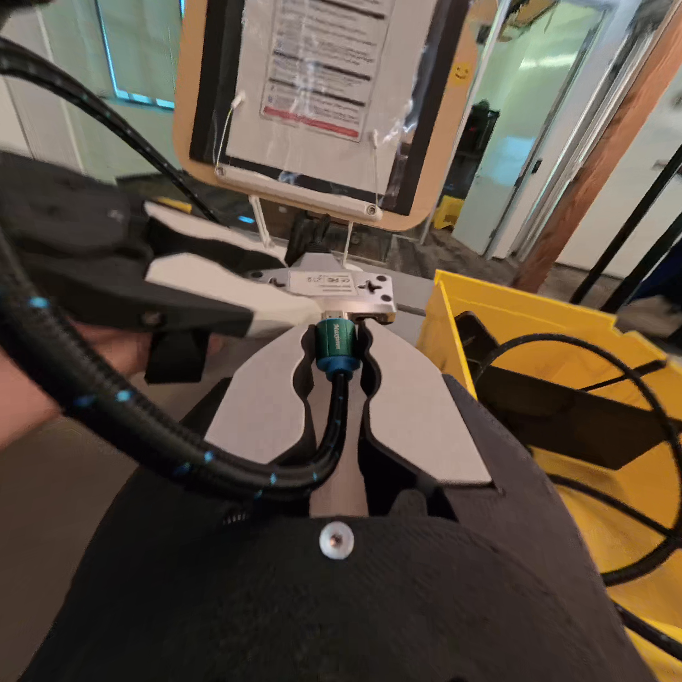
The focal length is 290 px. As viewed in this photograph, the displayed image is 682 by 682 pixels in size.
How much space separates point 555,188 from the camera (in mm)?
3783

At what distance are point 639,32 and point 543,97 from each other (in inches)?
37.64

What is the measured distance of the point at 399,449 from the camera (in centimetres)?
7.1

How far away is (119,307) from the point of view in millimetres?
91

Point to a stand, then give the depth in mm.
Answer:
(313, 92), 340 mm

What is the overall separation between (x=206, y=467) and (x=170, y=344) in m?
0.08

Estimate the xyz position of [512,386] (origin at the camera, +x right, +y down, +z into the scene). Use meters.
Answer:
(0.143, 0.038, 0.238)

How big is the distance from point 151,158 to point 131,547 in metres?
0.21

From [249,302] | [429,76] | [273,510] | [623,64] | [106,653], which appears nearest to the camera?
[106,653]

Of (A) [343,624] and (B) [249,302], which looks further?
(B) [249,302]

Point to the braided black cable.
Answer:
(111,387)

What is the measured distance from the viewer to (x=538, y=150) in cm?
325.2

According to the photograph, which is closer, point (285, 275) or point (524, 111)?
point (285, 275)

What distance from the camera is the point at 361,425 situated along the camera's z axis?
0.08 metres

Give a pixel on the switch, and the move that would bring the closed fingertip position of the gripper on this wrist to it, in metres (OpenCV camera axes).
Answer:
(373,295), offset (0.021, -0.021, 0.033)

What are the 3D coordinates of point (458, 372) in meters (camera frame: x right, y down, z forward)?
(0.078, 0.021, 0.190)

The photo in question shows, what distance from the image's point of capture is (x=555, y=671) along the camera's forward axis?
0.04m

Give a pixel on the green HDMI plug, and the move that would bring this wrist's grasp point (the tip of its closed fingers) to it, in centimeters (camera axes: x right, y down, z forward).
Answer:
[335, 347], offset (-0.1, 0.9, -2.0)

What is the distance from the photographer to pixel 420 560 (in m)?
0.05

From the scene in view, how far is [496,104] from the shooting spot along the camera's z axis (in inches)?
166.41

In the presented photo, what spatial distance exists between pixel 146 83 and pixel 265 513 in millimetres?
5292
